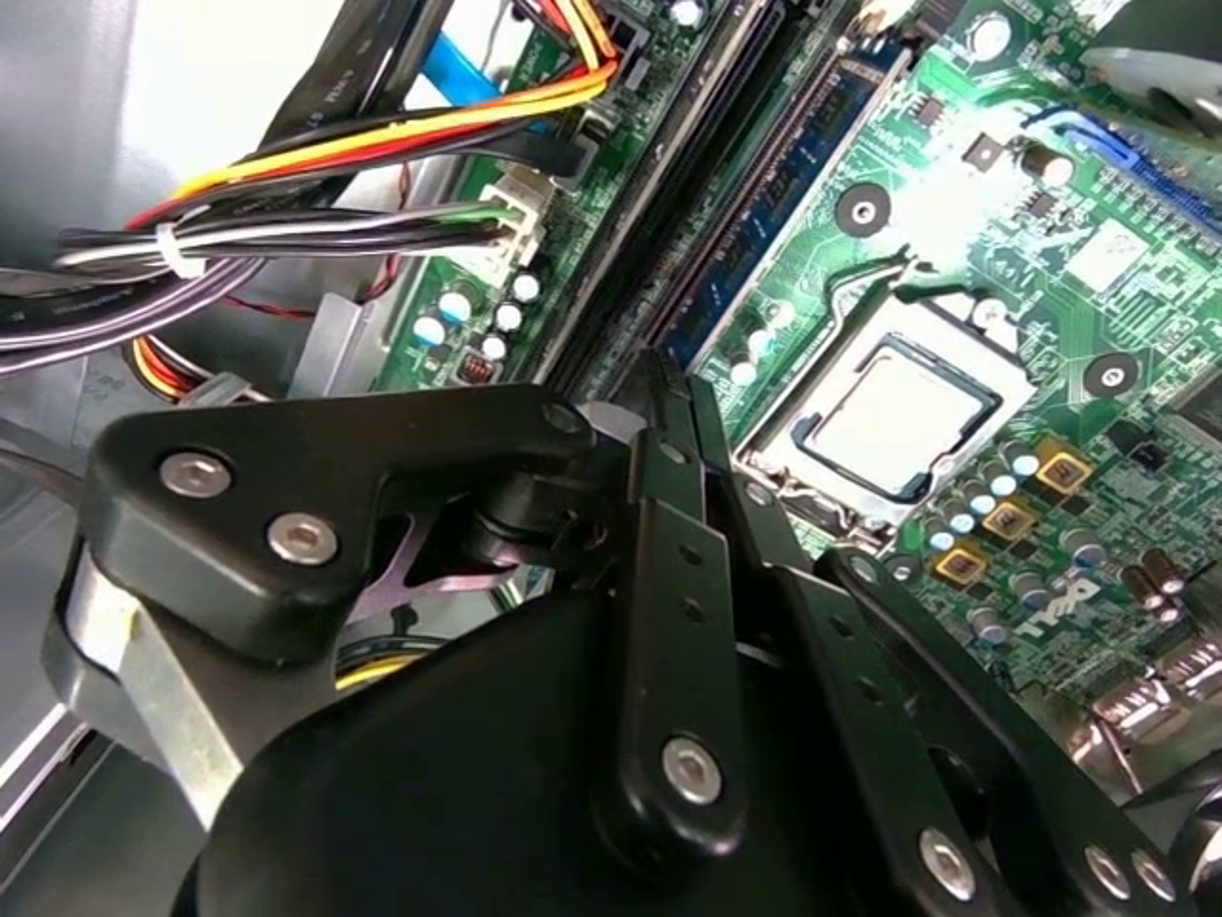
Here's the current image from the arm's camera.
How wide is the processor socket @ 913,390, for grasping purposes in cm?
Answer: 5.6 cm
